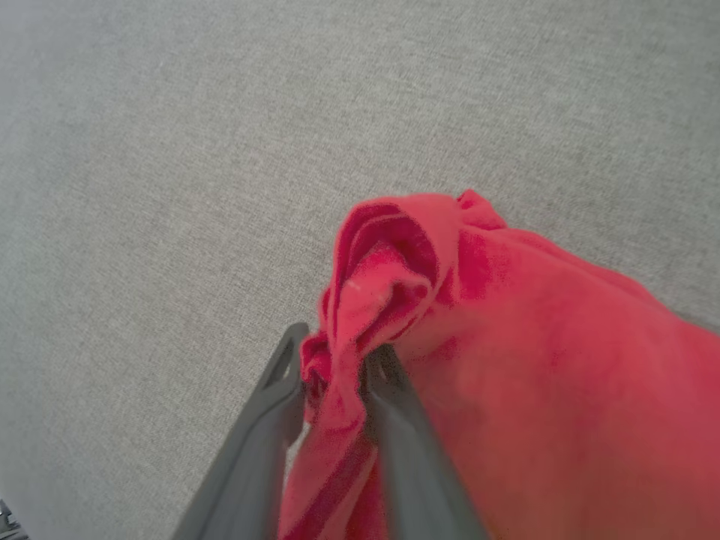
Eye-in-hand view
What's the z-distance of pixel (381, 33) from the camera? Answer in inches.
I'd estimate 7.5 in.
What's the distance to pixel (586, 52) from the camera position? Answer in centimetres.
It's roughly 16.5 cm from the lens.
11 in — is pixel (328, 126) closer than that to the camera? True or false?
True.
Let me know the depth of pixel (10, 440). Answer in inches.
Maybe 7.3 in.
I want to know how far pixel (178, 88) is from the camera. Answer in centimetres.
Around 20.8 cm.
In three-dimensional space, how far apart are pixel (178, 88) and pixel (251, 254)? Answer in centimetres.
Close to 12.3 cm.
